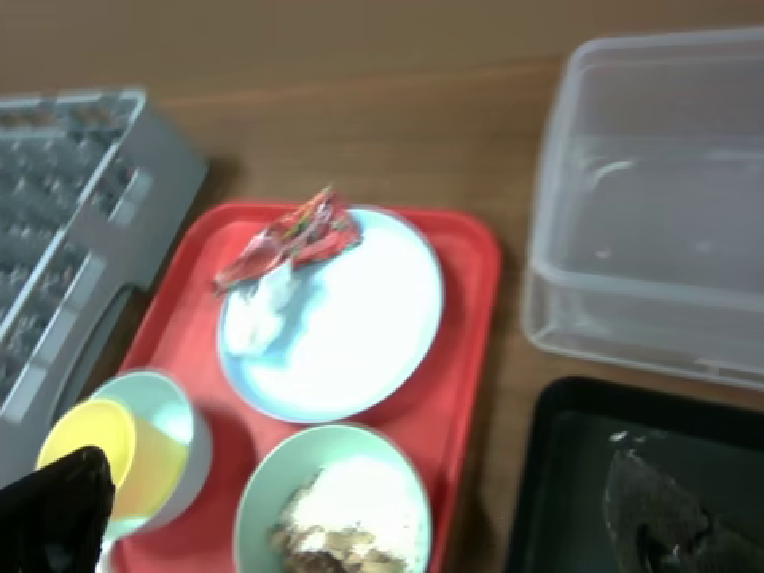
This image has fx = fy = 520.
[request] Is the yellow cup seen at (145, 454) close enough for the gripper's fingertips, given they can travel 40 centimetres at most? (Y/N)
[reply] Y.
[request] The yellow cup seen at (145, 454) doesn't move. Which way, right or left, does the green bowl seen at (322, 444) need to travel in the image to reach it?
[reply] Left.
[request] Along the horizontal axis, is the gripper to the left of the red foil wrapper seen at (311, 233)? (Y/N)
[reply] N.
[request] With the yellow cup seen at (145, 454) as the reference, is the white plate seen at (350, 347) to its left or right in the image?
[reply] Right.
